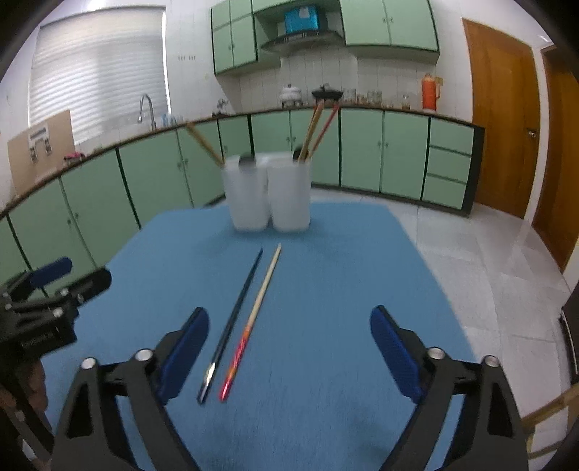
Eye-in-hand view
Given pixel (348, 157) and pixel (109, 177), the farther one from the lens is pixel (348, 157).
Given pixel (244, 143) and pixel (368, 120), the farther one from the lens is pixel (244, 143).
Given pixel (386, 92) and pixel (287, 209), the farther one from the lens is pixel (386, 92).
